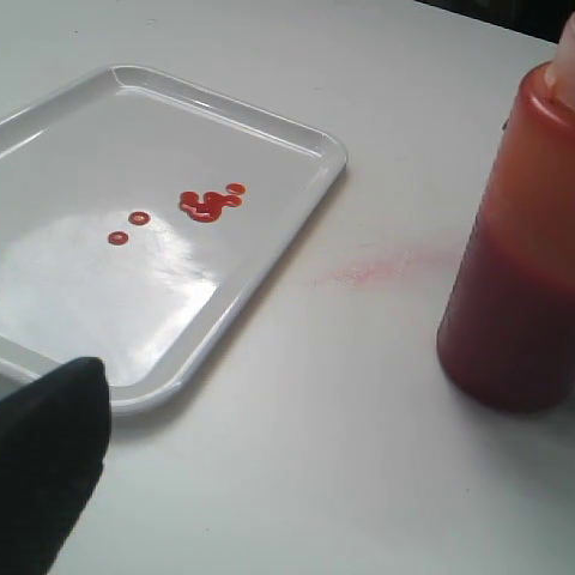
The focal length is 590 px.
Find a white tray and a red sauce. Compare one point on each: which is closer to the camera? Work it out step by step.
White tray: at (128, 138), depth ≈ 39.0 cm
Red sauce: at (206, 210), depth ≈ 35.4 cm
Depths: 35.4 < 39.0
Closer to the camera: red sauce
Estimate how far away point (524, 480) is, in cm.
26.4
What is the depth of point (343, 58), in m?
0.56
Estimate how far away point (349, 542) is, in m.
0.23
